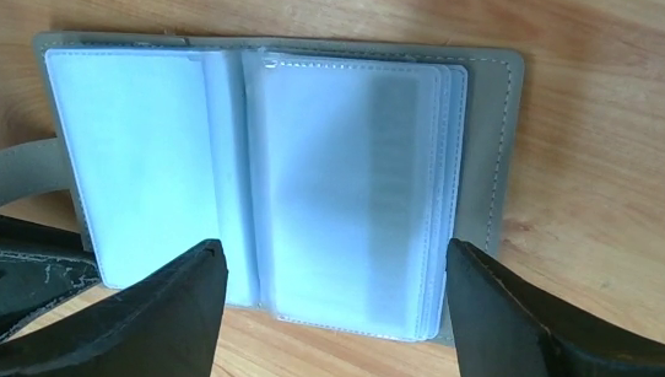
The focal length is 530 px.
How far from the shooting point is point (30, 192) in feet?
0.63

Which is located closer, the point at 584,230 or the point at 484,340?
the point at 484,340

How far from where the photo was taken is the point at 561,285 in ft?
0.56

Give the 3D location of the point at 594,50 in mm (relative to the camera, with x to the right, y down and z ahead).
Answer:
(70, -36, 139)

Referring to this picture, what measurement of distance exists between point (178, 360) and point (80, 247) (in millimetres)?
120

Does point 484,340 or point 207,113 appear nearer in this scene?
point 484,340

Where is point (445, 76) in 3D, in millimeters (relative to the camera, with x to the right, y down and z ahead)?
(30, -30, 140)

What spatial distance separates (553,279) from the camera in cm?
16.9

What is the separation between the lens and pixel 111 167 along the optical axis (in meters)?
0.18

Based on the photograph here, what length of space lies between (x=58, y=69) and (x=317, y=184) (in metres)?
0.09

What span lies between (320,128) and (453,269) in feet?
0.18

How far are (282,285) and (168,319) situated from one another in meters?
0.08

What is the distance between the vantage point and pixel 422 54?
0.15m

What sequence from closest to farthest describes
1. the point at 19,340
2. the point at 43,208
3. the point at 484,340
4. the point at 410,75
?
the point at 19,340, the point at 484,340, the point at 410,75, the point at 43,208

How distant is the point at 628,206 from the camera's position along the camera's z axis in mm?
153

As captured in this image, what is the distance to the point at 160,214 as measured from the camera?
18.6 cm

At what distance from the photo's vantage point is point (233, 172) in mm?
172

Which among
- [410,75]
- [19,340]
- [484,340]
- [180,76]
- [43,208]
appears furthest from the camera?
[43,208]

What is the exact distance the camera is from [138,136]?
174 millimetres

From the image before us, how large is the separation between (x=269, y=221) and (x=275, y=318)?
0.182 feet

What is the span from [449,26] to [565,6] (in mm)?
30

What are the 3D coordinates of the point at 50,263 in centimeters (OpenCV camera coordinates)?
(-10.3, 2.7, 19.1)

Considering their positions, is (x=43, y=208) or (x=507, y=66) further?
(x=43, y=208)
